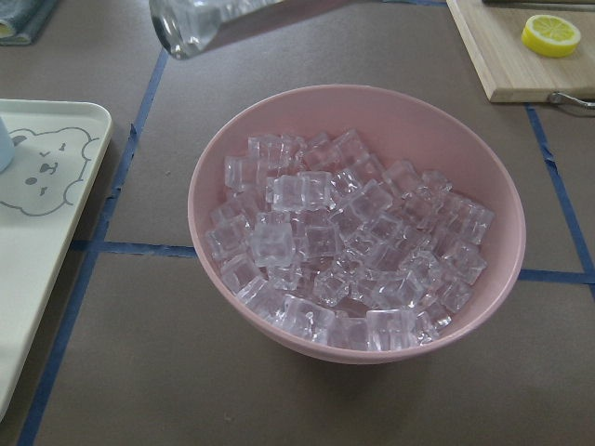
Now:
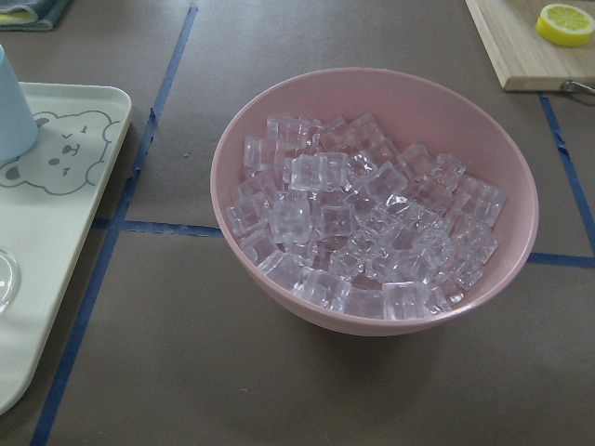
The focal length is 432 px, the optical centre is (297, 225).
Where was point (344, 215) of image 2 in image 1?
[329, 234]
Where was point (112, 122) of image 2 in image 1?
[91, 139]
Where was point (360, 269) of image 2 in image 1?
[345, 291]
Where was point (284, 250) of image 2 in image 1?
[267, 274]
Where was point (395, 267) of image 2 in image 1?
[381, 290]
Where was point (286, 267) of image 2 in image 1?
[268, 293]
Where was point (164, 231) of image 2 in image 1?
[144, 252]
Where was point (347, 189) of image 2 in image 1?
[331, 207]
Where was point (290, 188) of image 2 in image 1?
[273, 209]
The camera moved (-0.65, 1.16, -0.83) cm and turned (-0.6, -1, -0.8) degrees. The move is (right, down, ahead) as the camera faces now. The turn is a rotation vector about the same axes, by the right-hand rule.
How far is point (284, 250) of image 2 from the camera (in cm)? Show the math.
Same point in image 1: (267, 274)
Lens distortion: small
With the camera's turn undone = (267, 274) rotated by (0.6, 1, 0.8) degrees = (274, 269)
Shift in y = 269 - 250 = 19 px
Pixels from centre = 269 - 225 = 44 px
Depth = (focal length × move down - pixels from centre × move ahead) / shift = (432 × 1.16 - 44 × (-0.83)) / 19 = (501.12 - (-36.52)) / 19 = 537.64 / 19 = 28.3 cm
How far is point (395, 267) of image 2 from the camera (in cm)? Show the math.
Same point in image 1: (381, 290)
Lens distortion: small
With the camera's turn undone = (381, 290) rotated by (0.6, 1, 0.8) degrees = (388, 287)
Shift in y = 287 - 267 = 20 px
Pixels from centre = 287 - 225 = 62 px
Depth = (focal length × move down - pixels from centre × move ahead) / shift = (432 × 1.16 - 62 × (-0.83)) / 20 = (501.12 - (-51.46)) / 20 = 552.58 / 20 = 27.6 cm
